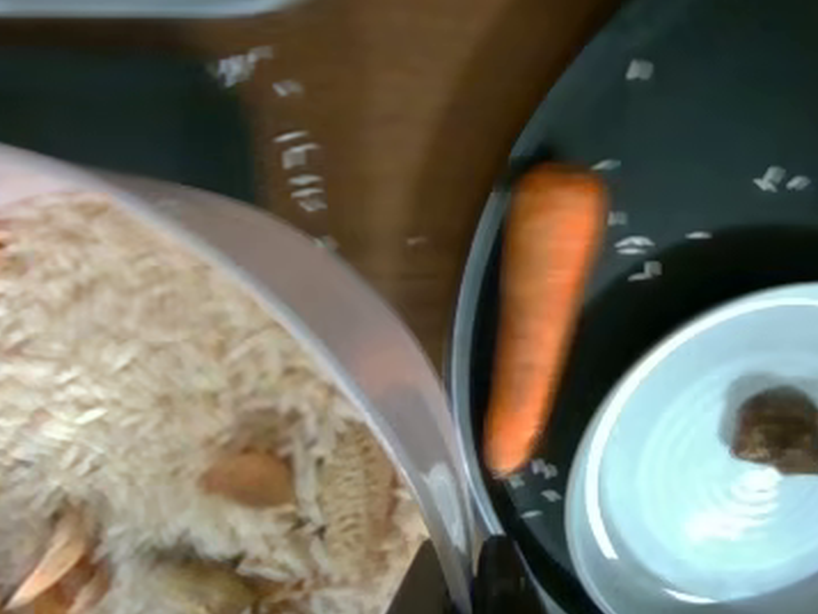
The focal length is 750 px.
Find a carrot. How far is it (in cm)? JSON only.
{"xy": [557, 205], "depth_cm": 25.4}
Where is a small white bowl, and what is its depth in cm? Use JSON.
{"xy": [741, 560], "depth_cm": 34.6}
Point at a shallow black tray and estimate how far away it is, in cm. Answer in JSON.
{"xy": [773, 33], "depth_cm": 26.7}
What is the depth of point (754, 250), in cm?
29.5
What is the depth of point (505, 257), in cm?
26.4
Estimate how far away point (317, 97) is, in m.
0.26
